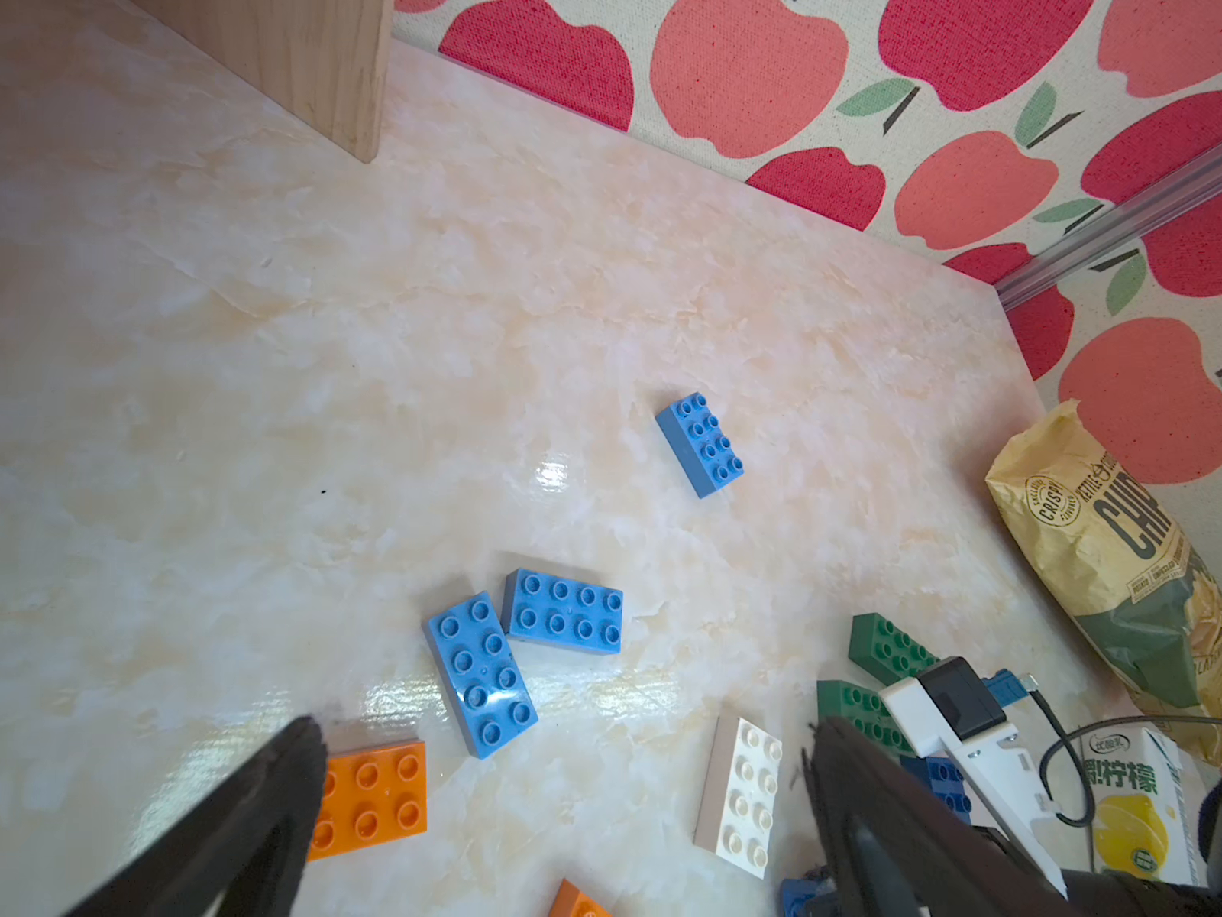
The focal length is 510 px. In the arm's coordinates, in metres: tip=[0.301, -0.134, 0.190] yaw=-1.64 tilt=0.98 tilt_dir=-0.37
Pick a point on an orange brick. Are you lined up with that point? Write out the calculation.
Orange brick: pixel (375, 794)
Going straight down, the gripper lands at: (418, 720)
Error right in the image ≈ -0.017 m
Error up in the image ≈ -0.025 m
Image right, in the arm's axes = (cos(yaw), sin(yaw)) = (cos(-1.64), sin(-1.64)) = (-0.069, -0.998)
Image up, in the arm's axes = (-sin(yaw), cos(yaw)) = (0.998, -0.069)
Move = error right × image right + error up × image up = -0.017 × (-0.069, -0.998) + (-0.025) × (0.998, -0.069) = (-0.024, 0.019) m
Target = tip + move = (0.301, -0.134) + (-0.024, 0.019) = (0.277, -0.115) m
Distance to move = √((-0.024)² + 0.019²) = 0.031 m
Lined up (within 0.02 m)? 0.031 ≥ 0.02, so no
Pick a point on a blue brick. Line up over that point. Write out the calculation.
Blue brick: pixel (486, 695)
Going straight down, the gripper lands at: (418, 720)
Error right in the image ≈ 0.026 m
Error up in the image ≈ 0.010 m
Image right, in the arm's axes = (cos(yaw), sin(yaw)) = (cos(-1.64), sin(-1.64)) = (-0.069, -0.998)
Image up, in the arm's axes = (-sin(yaw), cos(yaw)) = (0.998, -0.069)
Move = error right × image right + error up × image up = 0.026 × (-0.069, -0.998) + 0.010 × (0.998, -0.069) = (0.008, -0.027) m
Target = tip + move = (0.301, -0.134) + (0.008, -0.027) = (0.309, -0.161) m
Distance to move = √(0.008² + (-0.027)²) = 0.028 m
Lined up to begin with (within 0.02 m)? 0.028 ≥ 0.02, so no
